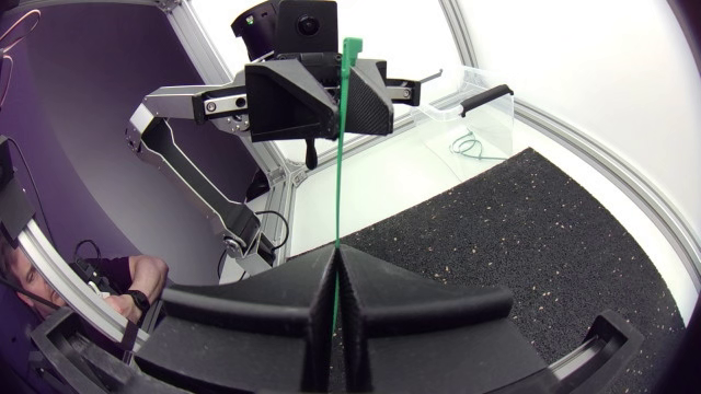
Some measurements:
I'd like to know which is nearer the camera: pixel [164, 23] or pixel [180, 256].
pixel [180, 256]
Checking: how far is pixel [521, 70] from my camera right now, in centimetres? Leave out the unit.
46.2
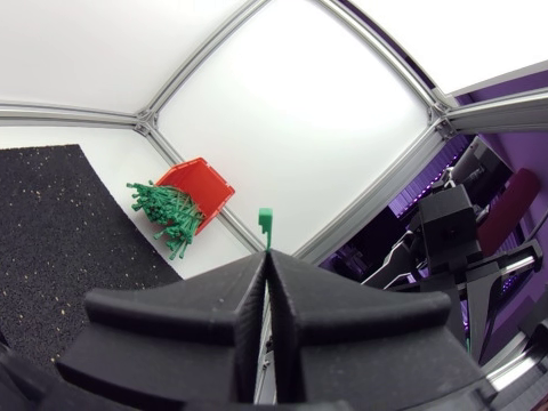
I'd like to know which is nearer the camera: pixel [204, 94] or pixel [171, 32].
pixel [171, 32]
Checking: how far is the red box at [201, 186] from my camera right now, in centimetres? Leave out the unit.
72.8
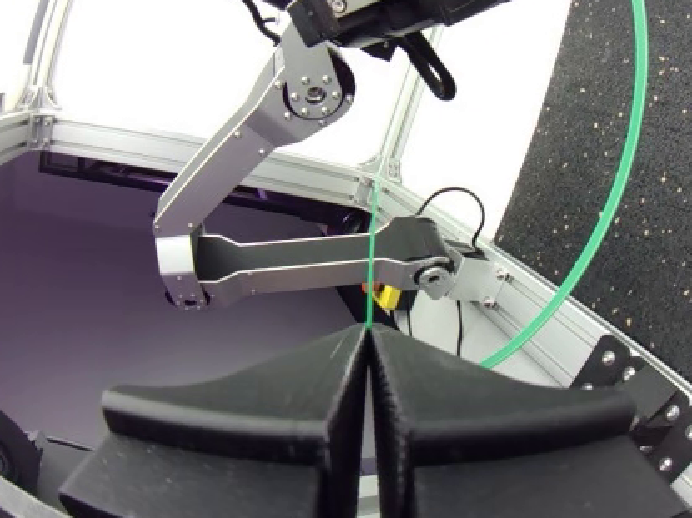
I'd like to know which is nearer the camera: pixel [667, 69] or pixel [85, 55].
pixel [667, 69]
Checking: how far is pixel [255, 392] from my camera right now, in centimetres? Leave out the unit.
5.3
